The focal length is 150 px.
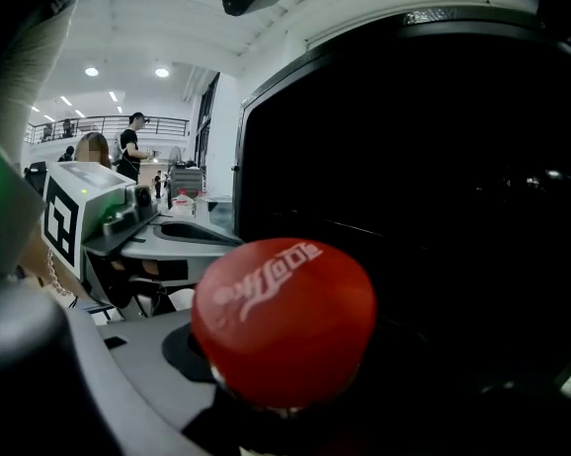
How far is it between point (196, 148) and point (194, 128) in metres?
1.096

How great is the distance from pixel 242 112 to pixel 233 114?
2294 mm

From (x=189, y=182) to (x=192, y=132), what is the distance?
5.006 meters

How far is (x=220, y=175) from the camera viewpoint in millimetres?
2246

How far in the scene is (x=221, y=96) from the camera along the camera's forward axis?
2120mm

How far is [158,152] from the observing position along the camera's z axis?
483.6 centimetres

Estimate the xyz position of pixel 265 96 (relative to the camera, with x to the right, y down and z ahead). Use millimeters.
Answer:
(-26, -163, 149)

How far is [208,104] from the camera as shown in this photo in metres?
4.065

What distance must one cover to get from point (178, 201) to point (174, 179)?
0.501 meters

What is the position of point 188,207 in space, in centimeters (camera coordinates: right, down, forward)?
(-119.8, -24.8, 166.0)

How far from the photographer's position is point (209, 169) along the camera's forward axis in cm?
267.1

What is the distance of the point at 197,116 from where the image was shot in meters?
4.862

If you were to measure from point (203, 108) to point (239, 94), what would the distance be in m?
4.732

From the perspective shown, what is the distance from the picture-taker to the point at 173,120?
4.855 metres

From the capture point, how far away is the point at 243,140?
0.185 m

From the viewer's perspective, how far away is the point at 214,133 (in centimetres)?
238.4

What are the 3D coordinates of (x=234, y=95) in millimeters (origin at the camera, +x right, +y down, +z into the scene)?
(-782, -1999, 1758)
